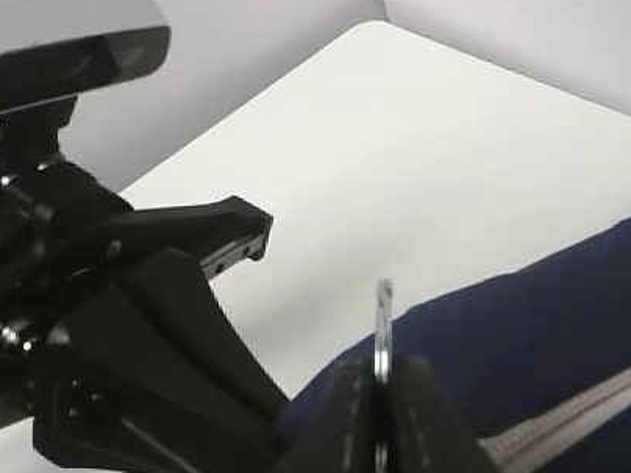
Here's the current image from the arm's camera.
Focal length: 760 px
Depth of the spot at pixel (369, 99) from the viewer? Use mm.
715

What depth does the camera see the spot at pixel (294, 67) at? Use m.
0.831

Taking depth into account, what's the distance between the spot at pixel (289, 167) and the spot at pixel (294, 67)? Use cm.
18.4

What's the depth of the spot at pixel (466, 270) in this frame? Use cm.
52.1

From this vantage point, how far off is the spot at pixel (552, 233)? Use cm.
51.1

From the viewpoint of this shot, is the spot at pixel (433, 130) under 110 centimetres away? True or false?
True

